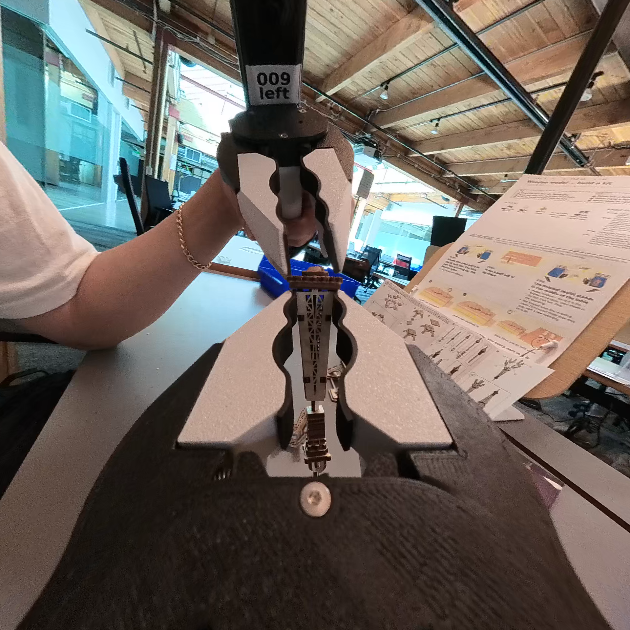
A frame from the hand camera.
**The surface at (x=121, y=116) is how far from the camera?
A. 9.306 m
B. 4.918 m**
B

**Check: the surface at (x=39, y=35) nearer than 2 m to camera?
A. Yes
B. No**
B

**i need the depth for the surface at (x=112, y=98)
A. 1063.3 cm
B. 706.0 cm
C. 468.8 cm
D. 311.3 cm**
C

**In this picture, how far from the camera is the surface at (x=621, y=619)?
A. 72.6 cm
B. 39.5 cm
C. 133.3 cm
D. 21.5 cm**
D

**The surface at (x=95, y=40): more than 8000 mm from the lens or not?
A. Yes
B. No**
B

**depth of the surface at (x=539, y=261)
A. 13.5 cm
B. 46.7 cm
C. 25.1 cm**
B

